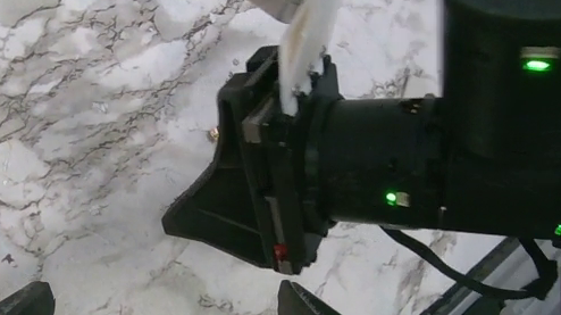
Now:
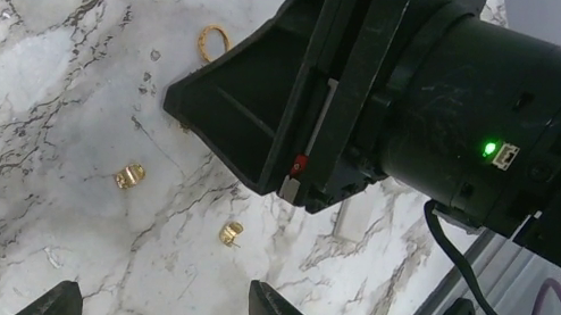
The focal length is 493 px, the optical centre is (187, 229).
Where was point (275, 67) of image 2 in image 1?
moved
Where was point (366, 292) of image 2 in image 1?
[399, 260]
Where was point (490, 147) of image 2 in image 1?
moved
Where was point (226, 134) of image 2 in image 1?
moved
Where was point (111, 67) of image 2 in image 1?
[209, 66]
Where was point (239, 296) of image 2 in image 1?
hidden
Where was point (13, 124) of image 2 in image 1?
[151, 90]
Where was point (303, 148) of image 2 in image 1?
moved
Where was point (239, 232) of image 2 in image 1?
hidden
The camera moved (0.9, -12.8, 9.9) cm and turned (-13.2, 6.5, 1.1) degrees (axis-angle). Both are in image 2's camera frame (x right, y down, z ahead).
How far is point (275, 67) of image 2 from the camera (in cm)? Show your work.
Same point in image 1: it moved, so can't triangulate
Depth by eye ≈ 19.3 cm
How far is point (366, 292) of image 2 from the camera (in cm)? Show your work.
Same point in image 1: (399, 260)
Lens distortion: small
Corrected for the turn = (399, 260) rotated by (13.2, -6.5, -1.1) degrees = (337, 143)
Disparity in y = 143 - 292 = -149 px
Pixels from centre = 143 - 229 = -86 px
Depth = (focal length * move down - pixels from centre * move ahead) / disparity = (493 * (-12.8) - (-86) * 9.9) / (-149) = (-6310.4 - (-851.4)) / (-149) = -5459 / (-149) = 36.6 cm
